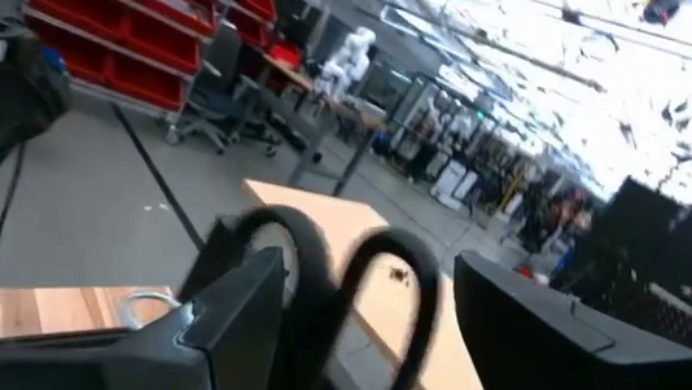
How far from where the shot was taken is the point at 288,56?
395.1 cm

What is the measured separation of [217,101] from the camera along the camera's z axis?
3.68m

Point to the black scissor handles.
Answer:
[351,293]

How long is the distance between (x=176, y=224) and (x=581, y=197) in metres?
4.55

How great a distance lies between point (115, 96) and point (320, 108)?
5.128ft

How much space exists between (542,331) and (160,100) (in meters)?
3.55

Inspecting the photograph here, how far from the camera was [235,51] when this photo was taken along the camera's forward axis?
143.16 inches

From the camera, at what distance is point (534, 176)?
5216mm

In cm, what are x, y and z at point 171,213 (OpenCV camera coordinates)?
(-107.4, 11.1, 251.5)

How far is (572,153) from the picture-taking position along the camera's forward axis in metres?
5.01

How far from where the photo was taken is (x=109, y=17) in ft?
9.04

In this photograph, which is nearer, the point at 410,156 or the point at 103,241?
the point at 103,241

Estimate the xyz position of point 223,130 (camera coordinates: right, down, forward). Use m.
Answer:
(-1.187, -0.626, 3.972)

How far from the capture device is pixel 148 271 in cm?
199.2

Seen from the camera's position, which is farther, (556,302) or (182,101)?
(182,101)

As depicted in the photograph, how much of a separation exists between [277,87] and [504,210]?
3.23 m

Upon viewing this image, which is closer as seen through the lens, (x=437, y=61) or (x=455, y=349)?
(x=455, y=349)

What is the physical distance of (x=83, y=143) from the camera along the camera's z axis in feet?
8.72
